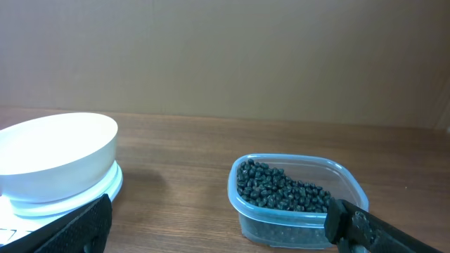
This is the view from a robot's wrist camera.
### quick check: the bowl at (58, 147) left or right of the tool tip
left

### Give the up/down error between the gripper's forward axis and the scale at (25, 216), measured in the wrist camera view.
down by 5.8 inches

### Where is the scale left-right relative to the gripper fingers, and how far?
left by 9.7 inches

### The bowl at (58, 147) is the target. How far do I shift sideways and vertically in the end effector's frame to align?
left by 10.7 inches / down by 4.5 inches

